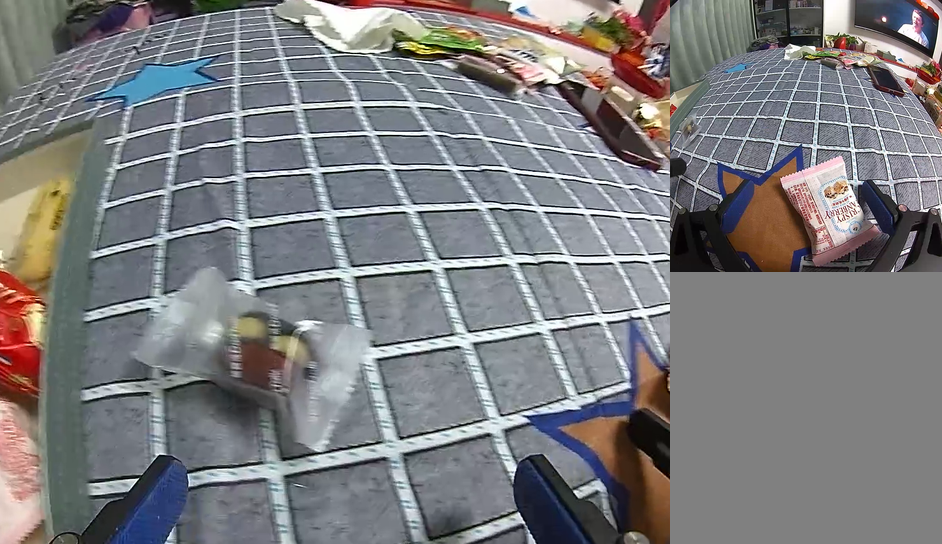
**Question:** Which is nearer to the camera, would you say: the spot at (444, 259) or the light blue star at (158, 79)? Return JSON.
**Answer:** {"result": "spot at (444, 259)"}

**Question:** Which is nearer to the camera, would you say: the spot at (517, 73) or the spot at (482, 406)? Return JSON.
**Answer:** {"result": "spot at (482, 406)"}

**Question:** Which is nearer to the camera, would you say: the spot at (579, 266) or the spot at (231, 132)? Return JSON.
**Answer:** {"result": "spot at (579, 266)"}

